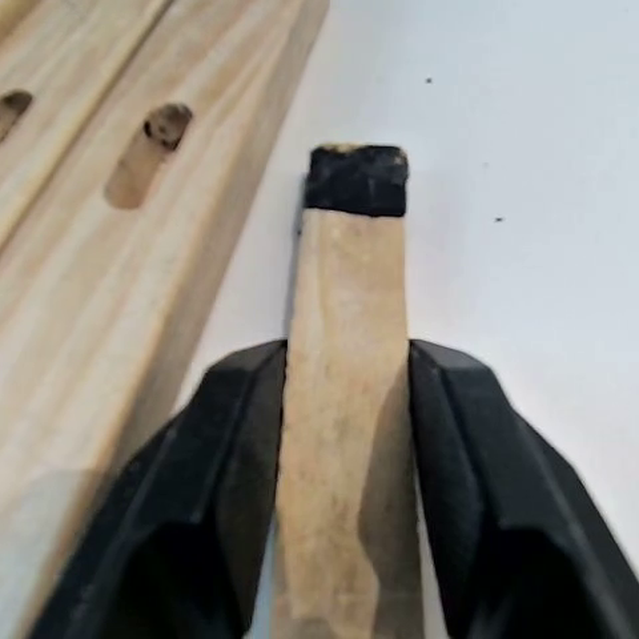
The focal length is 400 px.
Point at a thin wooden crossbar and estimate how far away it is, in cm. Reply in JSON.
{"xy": [350, 306], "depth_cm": 9.6}
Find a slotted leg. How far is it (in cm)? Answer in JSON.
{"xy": [104, 265], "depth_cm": 9.0}
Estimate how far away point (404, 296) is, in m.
0.10
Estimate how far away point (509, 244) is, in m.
0.11
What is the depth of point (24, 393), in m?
0.08
